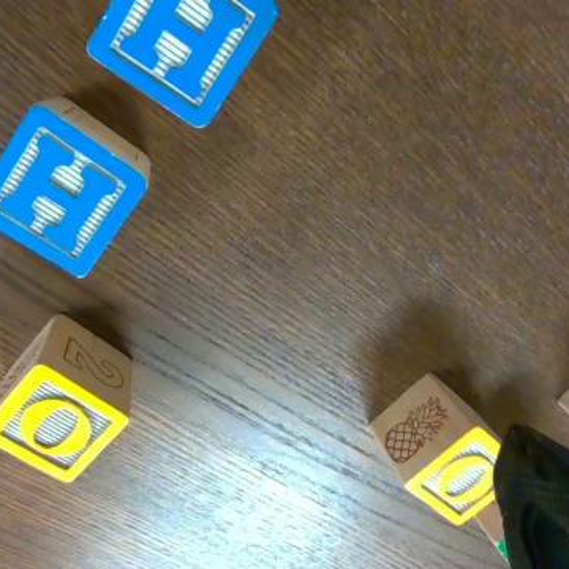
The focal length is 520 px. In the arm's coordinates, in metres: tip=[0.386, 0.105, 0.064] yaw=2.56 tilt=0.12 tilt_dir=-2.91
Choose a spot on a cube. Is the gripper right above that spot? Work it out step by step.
Cube: pixel (57, 419)
Spot straight below the gripper: (188, 309)
Error right in the image ≈ -0.037 m
Error up in the image ≈ -0.018 m
Image right, in the arm's axes = (cos(yaw), sin(yaw)) = (cos(2.56), sin(2.56)) = (-0.836, 0.549)
Image up, in the arm's axes = (-sin(yaw), cos(yaw)) = (-0.549, -0.836)
Move = error right · image right + error up · image up = -0.037 · (-0.836, 0.549) + (-0.018) · (-0.549, -0.836) = (0.041, -0.005) m
Goal = tip + move = (0.386, 0.105) + (0.041, -0.005) = (0.427, 0.100) m
Length of the move = √(0.041² + (-0.005)²) = 0.041 m
Lined up (within 0.02 m)? 0.041 ≥ 0.02, so no
